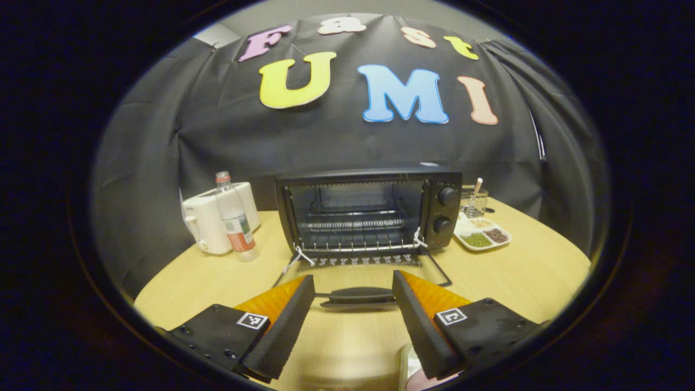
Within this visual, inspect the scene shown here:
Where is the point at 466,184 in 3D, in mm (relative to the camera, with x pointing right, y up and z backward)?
(517, 67, -626)

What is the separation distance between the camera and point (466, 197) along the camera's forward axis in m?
0.466

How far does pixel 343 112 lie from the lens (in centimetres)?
56.4

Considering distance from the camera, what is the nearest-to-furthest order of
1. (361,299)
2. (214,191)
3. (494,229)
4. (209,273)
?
(361,299) → (209,273) → (494,229) → (214,191)

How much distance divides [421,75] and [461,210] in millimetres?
639

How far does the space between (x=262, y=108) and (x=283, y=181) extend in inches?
19.78

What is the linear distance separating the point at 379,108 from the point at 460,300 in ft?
2.163

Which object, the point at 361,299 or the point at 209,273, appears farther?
the point at 209,273

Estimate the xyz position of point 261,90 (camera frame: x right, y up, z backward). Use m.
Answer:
(-0.365, 0.517, -0.533)

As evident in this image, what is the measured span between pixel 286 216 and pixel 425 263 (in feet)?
0.984

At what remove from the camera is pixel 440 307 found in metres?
0.075

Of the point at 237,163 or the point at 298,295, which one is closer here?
the point at 298,295

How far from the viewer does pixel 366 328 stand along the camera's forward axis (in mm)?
179

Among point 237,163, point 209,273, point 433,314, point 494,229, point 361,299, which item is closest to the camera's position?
point 433,314

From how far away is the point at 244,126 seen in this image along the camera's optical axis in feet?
1.851

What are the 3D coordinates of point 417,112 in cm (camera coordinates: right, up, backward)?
(26.8, 37.3, -55.2)

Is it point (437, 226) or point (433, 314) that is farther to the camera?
point (437, 226)

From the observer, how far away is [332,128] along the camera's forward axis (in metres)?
0.583

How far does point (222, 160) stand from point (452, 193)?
829 millimetres

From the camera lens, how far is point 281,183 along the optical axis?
29.5 cm

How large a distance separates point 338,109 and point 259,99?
13.51 inches

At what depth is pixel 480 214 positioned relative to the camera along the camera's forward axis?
1.436 feet

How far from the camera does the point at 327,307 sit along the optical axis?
0.220 meters
